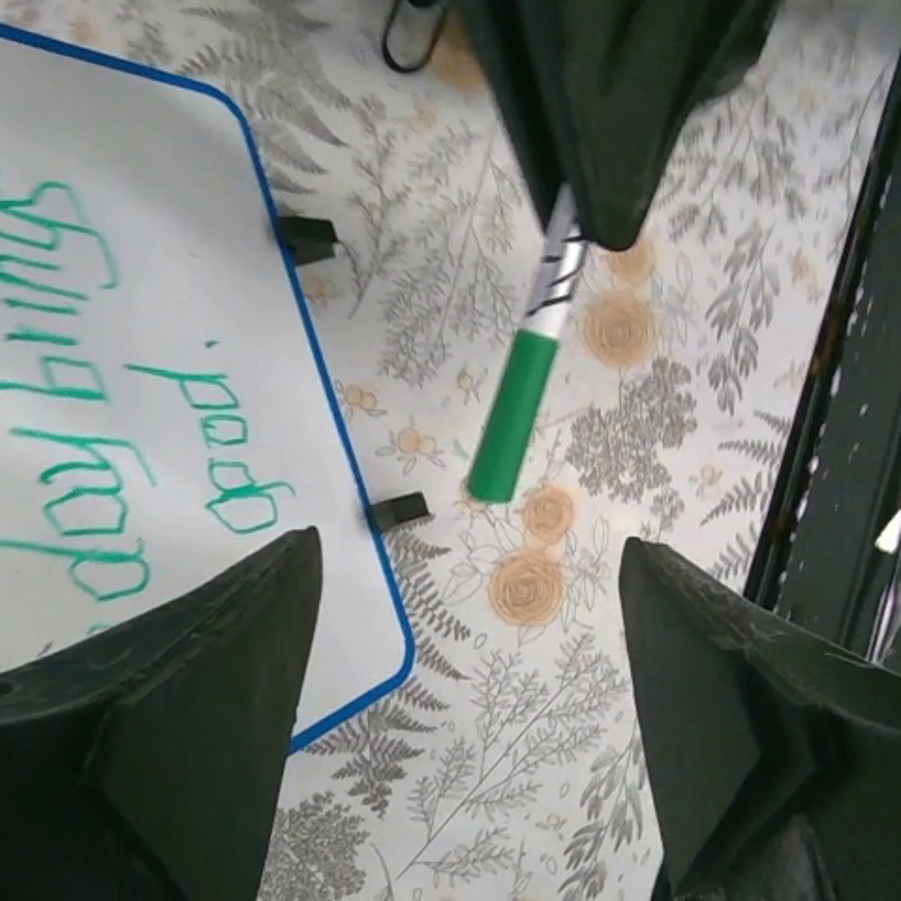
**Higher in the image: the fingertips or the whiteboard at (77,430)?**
The whiteboard at (77,430).

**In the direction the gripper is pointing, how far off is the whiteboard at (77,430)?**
0.107 metres.

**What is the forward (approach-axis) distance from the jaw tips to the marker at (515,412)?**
0.050 metres.

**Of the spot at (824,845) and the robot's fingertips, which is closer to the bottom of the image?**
The spot at (824,845).

